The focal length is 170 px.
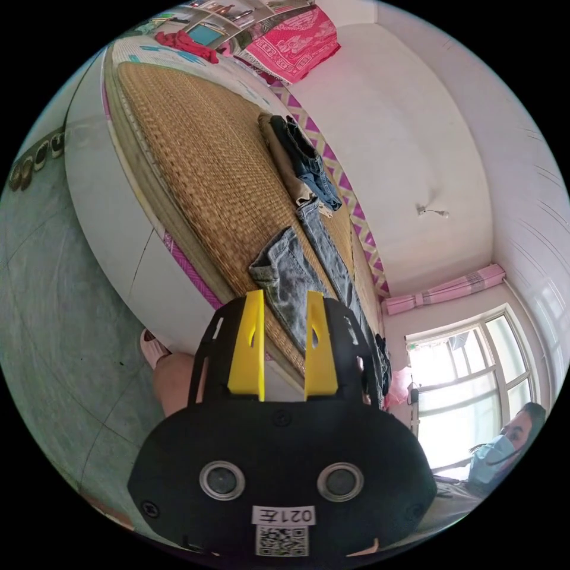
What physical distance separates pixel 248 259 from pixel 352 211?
3413 millimetres

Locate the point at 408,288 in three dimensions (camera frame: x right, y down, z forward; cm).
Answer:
(305.2, -5.0, 359.1)

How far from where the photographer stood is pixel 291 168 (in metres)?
0.65

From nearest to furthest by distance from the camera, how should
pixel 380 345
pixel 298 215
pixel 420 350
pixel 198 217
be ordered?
pixel 198 217 < pixel 298 215 < pixel 380 345 < pixel 420 350

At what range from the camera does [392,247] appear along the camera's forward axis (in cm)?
323.0

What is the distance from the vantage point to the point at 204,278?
0.33 meters

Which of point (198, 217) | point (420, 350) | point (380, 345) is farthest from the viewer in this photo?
point (420, 350)

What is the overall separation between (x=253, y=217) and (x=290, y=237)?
159 mm

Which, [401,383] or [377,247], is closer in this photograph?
[401,383]

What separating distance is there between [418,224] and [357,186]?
4.990 feet

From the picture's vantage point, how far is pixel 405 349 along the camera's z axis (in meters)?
2.88

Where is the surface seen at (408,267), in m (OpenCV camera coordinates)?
(2.859, -0.533, 3.317)

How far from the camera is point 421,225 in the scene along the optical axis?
267.3cm

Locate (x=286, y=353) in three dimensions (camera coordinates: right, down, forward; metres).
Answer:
(-0.001, 0.161, 0.412)

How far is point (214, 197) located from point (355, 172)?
337.4 centimetres

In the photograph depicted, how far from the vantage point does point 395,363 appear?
9.305ft

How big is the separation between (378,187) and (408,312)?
112.17 inches

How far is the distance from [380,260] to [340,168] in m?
2.20

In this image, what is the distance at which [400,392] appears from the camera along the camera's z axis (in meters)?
2.09

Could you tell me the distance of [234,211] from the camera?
1.316ft

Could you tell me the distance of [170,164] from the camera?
24.1 centimetres

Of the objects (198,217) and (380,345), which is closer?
(198,217)
